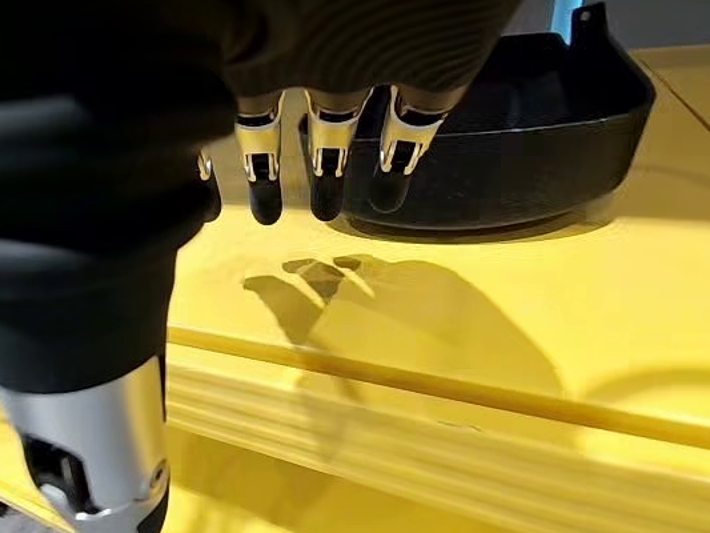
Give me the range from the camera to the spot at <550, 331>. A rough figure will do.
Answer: about 0.15 meters
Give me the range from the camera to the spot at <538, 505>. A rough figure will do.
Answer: about 0.11 meters
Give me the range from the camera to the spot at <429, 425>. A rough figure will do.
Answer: about 0.12 meters
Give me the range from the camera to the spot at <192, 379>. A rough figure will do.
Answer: about 0.15 meters
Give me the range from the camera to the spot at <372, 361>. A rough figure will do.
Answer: about 0.14 meters
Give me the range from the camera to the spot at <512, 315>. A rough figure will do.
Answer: about 0.16 meters
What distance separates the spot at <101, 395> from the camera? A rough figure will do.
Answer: about 0.06 meters
